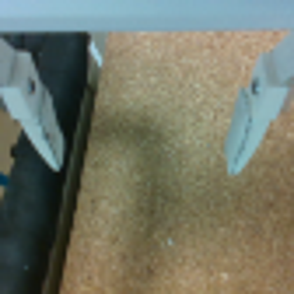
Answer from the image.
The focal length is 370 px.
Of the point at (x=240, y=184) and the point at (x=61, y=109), the point at (x=61, y=109) is higher.
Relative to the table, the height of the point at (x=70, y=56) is 0.160 meters.
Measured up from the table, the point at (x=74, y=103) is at 0.153 meters.
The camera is 0.326 meters above the table.
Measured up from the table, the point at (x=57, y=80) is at 0.161 meters.
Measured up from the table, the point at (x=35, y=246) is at 0.157 meters.
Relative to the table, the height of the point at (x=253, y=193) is 0.000 meters.
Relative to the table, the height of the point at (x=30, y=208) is 0.160 meters.
